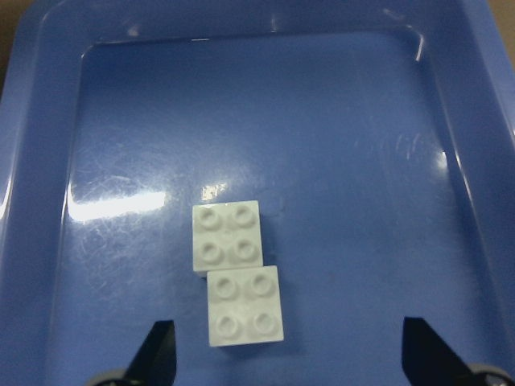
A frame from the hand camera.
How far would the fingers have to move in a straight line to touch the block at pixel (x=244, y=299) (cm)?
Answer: 2.3
